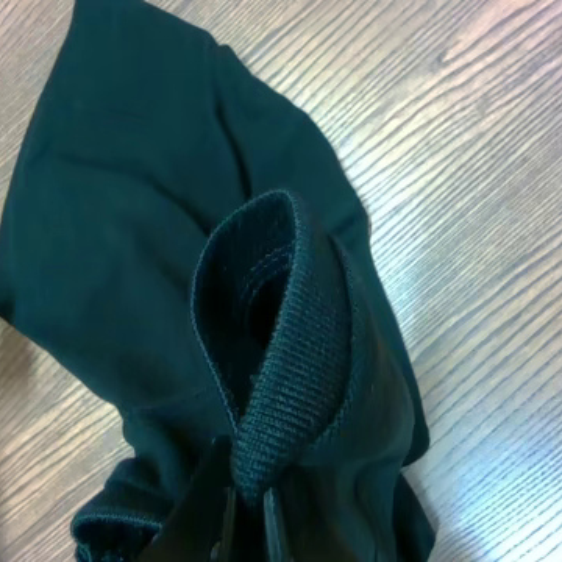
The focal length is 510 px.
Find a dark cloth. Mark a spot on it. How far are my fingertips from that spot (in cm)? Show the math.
Where the fingertips would meet: pixel (247, 464), depth ≈ 9.5 cm
Dark cloth: pixel (91, 250), depth ≈ 46.0 cm
Ahead = object depth - fingertip depth = 46.0 - 9.5 = 36.5 cm
Right of the fingertips ≈ -14.3 cm
Down from the fingertips ≈ -6.1 cm
Straight-line distance = sqrt(ahead^2 + right^2 + down^2) = sqrt(36.5^2 + (-14.3)^2 + (-6.1)^2) = 39.7 cm
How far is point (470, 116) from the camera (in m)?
0.403
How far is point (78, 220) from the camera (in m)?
0.465
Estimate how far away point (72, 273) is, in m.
0.462
